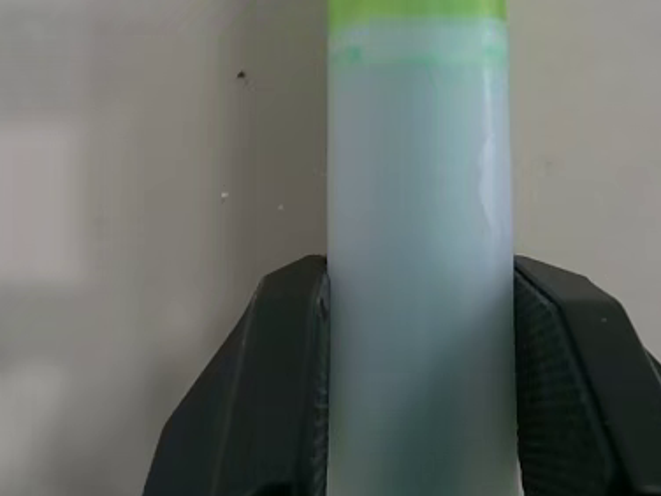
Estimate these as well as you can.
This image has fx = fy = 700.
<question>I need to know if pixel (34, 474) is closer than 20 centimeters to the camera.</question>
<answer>Yes.</answer>
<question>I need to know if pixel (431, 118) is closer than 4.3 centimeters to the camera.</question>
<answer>No.</answer>
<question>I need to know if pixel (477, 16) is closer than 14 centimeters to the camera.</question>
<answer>Yes.</answer>
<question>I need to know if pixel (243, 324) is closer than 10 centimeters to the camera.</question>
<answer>Yes.</answer>
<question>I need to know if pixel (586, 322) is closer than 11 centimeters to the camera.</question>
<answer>Yes.</answer>
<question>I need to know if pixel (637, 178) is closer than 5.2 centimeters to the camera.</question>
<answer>No.</answer>
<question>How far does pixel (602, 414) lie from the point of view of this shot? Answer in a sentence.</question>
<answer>I'd estimate 6.3 centimeters.</answer>
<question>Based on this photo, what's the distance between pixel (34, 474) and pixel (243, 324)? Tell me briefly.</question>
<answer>Straight line: 5.9 centimeters.</answer>
